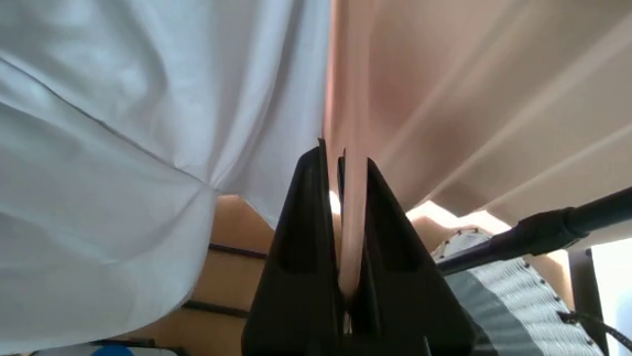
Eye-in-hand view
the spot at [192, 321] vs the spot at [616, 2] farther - the spot at [192, 321]
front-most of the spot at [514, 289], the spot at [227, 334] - the spot at [514, 289]
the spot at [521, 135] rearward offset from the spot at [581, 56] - 17.9 centimetres
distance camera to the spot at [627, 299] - 90.0 centimetres
